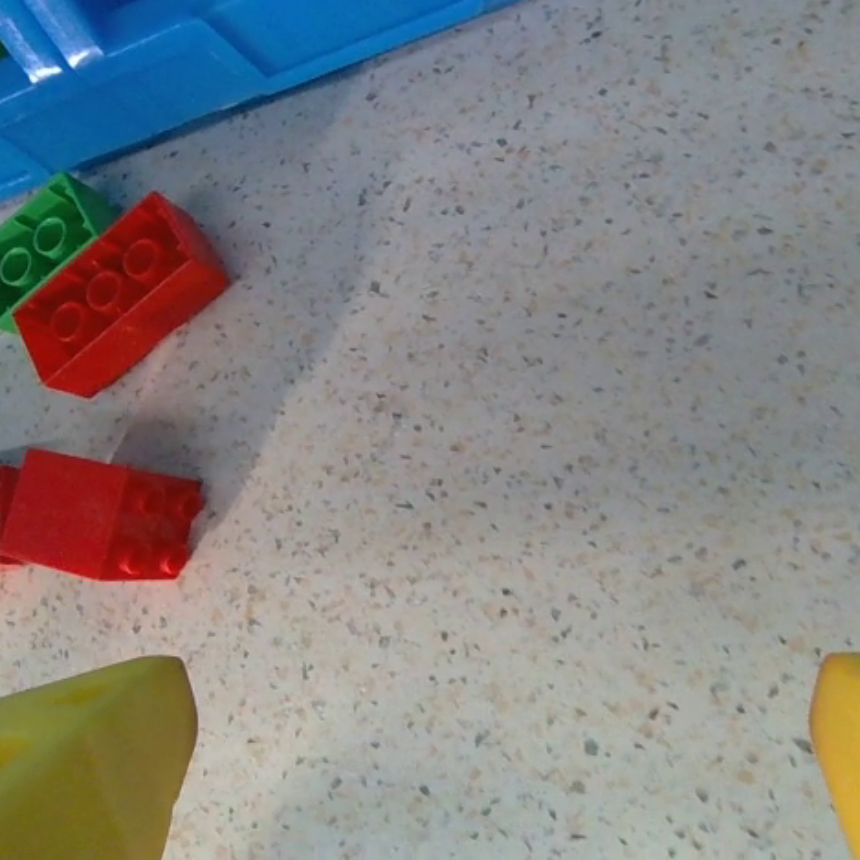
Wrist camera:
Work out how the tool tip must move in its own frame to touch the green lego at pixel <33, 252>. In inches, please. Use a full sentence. The three-part move needed to put the fingertips on the green lego at pixel <33, 252> is 6.1 in left, 0.8 in up and 6.8 in forward.
